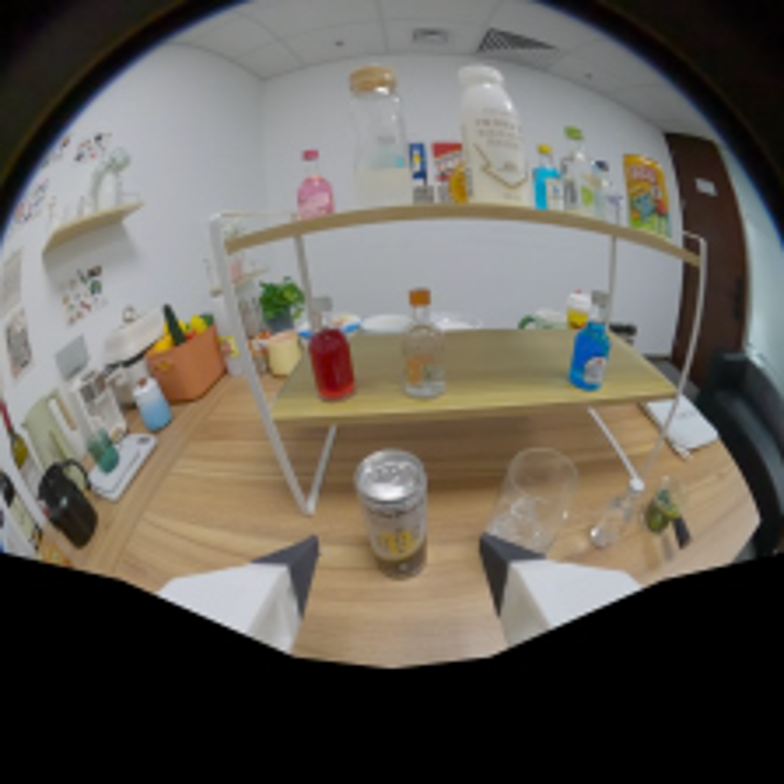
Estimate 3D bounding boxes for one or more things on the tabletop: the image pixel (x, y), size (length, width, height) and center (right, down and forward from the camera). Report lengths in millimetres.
1. silver beverage can: [390, 484]; [53, 51, 145]; [5, 126, 259] mm

